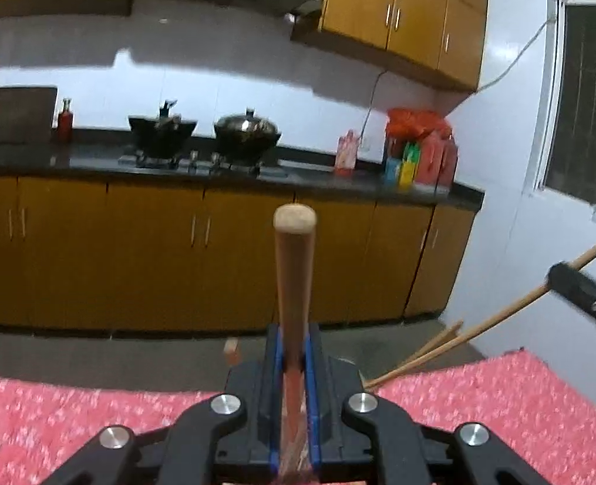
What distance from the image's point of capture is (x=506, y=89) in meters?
1.720

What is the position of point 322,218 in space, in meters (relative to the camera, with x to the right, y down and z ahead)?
(0.106, -0.103, 1.582)

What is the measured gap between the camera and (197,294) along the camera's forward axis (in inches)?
58.44

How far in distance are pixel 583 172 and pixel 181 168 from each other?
1970 mm

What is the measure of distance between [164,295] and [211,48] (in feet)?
4.108

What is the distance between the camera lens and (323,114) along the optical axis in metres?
2.002

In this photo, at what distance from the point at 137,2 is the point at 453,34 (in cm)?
175.0

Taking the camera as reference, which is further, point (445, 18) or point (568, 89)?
point (445, 18)

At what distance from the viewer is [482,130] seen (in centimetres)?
191.3

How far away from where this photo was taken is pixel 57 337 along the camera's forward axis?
1300 mm

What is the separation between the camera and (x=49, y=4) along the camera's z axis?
3.592 feet

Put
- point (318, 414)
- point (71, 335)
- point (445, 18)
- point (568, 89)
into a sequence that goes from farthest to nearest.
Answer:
1. point (445, 18)
2. point (568, 89)
3. point (71, 335)
4. point (318, 414)

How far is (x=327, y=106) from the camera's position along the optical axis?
199.2 cm

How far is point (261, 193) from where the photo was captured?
1.436 metres

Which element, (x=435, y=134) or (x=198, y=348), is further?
(x=435, y=134)

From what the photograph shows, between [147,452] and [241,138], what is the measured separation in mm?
1577

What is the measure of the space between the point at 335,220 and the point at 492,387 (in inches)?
43.61

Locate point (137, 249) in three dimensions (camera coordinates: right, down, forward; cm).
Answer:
(-62.7, 2.7, 131.2)

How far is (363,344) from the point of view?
5.854 feet

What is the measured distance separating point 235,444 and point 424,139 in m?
2.144

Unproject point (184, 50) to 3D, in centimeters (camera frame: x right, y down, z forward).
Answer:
(-57.5, -98.0, 159.6)

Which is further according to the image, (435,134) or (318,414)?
(435,134)

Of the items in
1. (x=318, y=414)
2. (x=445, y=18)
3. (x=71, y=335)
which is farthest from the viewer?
(x=445, y=18)
